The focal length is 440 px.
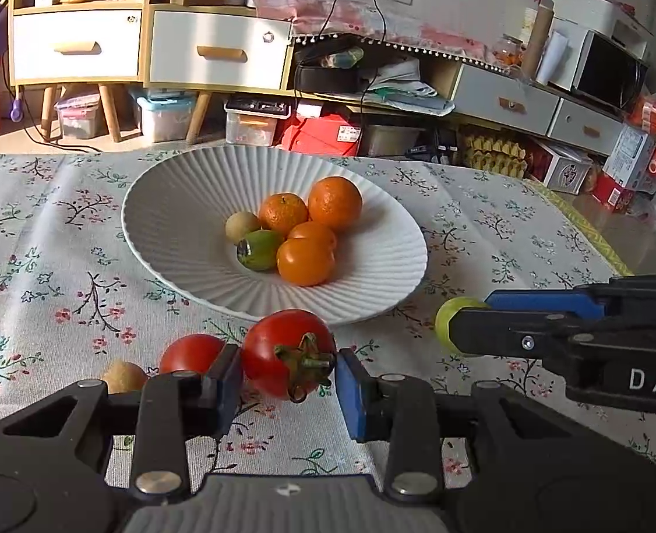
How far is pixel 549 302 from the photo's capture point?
167 mm

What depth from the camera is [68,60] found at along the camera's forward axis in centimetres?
84.9

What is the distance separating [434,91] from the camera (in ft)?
3.94

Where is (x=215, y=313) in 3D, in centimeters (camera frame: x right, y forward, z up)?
(-6.5, 24.8, -2.8)

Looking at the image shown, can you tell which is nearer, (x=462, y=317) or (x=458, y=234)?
(x=462, y=317)

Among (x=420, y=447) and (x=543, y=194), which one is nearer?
(x=420, y=447)

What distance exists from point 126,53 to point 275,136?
1.614ft

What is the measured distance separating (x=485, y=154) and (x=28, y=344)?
4.774 feet

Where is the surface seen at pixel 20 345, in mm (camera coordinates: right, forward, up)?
(-167, 192, -45)

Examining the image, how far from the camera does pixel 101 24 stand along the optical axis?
823mm

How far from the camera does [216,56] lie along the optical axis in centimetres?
96.4

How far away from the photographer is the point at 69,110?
96.8 centimetres

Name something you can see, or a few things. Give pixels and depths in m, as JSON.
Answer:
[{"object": "plate", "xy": [184, 219], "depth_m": 0.283}, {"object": "tomato", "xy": [288, 352], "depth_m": 0.139}]

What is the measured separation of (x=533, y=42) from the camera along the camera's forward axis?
1.21 m

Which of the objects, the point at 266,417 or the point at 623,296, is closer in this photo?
the point at 623,296

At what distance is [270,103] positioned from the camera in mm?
1118

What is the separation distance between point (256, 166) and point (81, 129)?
0.95 m

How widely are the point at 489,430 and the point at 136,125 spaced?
127.8cm
